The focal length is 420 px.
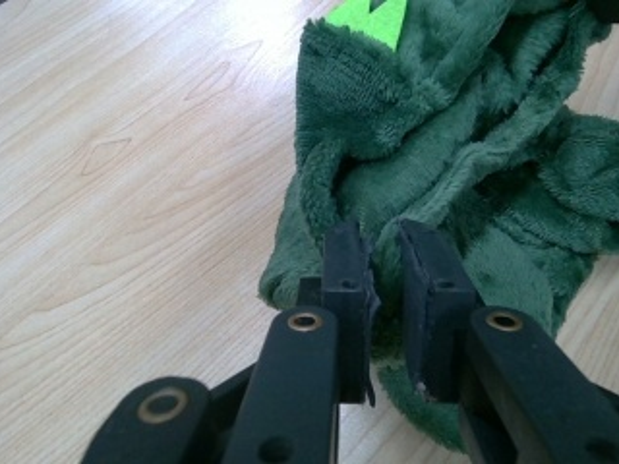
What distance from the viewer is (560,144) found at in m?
0.155

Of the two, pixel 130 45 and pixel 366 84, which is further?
pixel 130 45

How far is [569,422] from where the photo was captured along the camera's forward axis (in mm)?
48

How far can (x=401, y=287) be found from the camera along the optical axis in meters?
0.093

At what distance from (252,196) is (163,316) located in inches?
2.68

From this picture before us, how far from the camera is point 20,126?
25.4 centimetres

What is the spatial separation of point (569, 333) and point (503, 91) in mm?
96

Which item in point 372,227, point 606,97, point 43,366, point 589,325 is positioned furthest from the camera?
point 606,97

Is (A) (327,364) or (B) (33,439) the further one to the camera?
(B) (33,439)

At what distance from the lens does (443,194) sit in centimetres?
10.0

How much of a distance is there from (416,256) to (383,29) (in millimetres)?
74

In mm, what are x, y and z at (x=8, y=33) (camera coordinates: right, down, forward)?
(-205, -136, 300)

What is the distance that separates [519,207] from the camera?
15.8cm

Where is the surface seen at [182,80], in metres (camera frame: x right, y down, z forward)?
(-0.075, -0.090, 0.254)

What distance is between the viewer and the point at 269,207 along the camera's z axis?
0.203 m

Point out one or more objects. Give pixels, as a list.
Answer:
- cloth [507,174]

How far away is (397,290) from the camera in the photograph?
0.094 m

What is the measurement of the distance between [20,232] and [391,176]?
20.0 cm
